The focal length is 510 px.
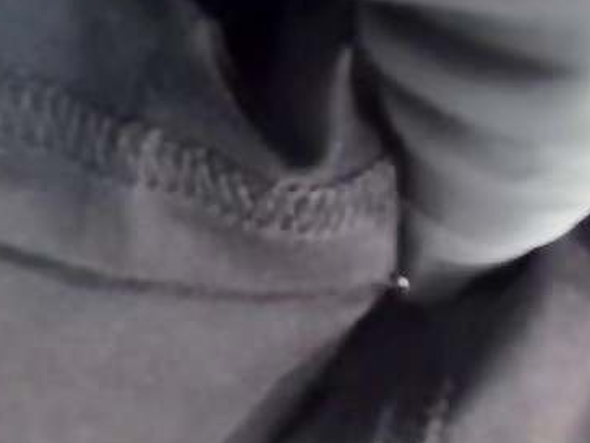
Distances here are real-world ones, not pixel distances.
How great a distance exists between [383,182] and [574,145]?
23mm

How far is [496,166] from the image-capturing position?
0.06 metres

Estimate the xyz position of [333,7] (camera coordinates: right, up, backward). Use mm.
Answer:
(5, 27, -62)

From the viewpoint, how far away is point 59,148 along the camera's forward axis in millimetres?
69

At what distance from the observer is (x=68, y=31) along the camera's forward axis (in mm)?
67

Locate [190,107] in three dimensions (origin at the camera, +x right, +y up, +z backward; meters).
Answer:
(-0.015, 0.016, -0.069)

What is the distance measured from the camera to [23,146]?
0.226ft

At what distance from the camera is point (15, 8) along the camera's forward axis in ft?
0.21

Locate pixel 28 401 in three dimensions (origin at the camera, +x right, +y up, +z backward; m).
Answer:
(-0.040, -0.027, -0.072)

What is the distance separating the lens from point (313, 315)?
6.8cm

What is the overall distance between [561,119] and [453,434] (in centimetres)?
4.1

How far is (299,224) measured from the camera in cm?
6.4

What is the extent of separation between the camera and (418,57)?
61 millimetres

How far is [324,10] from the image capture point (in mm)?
63

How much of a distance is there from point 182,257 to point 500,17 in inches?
1.82

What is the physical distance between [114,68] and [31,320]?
3.8cm

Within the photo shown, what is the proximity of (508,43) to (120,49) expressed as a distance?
0.05 metres
